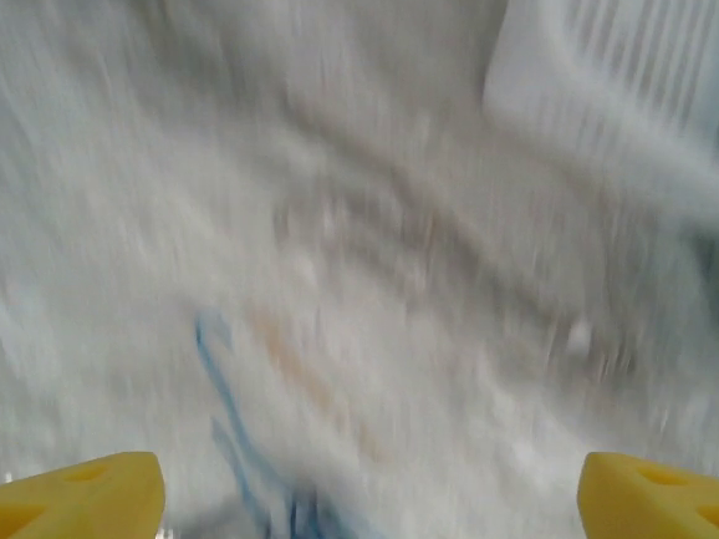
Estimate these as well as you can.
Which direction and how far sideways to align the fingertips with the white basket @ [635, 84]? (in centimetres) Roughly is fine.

20 centimetres right

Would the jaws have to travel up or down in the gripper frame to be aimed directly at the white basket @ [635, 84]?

up

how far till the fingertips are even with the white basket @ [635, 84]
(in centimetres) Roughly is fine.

32 centimetres

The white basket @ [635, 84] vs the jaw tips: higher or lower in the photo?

higher

